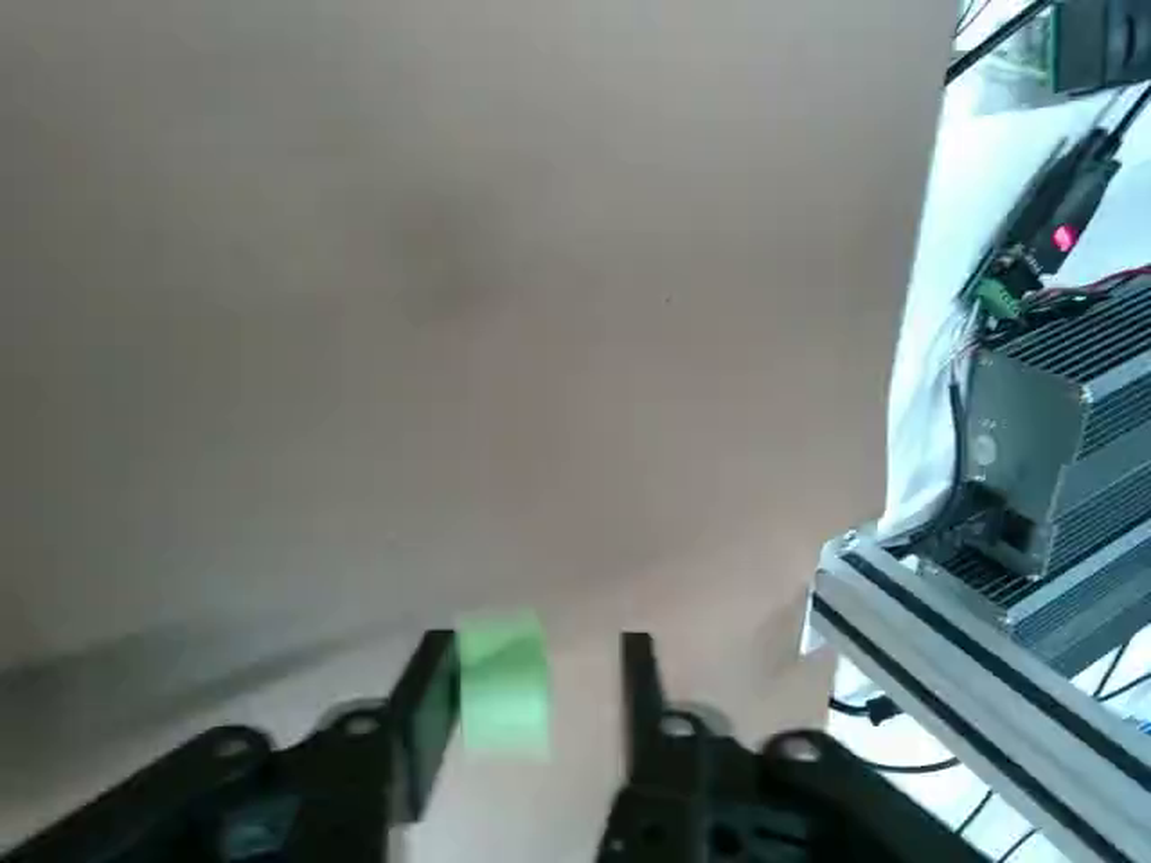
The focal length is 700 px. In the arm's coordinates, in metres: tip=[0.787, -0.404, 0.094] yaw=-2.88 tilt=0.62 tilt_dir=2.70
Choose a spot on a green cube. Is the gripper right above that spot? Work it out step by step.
Green cube: at (500, 680)
Where the gripper would land: (532, 653)
Error right in the picture: about -0.009 m
Error up in the picture: about -0.003 m
Picture right, in the arm's axes = (cos(yaw), sin(yaw)) = (cos(-2.88), sin(-2.88)) = (-0.966, -0.259)
Picture up, in the arm's axes = (-sin(yaw), cos(yaw)) = (0.259, -0.966)
Move = error right * picture right + error up * picture up = -0.009 * (-0.966, -0.259) + (-0.003) * (0.259, -0.966) = (0.008, 0.005) m
New position = tip + move = (0.787, -0.404) + (0.008, 0.005) = (0.795, -0.399) m
Length of the move = sqrt(0.008^2 + 0.005^2) = 0.009 m
Lined up (within 0.02 m)? 0.009 < 0.02, so yes
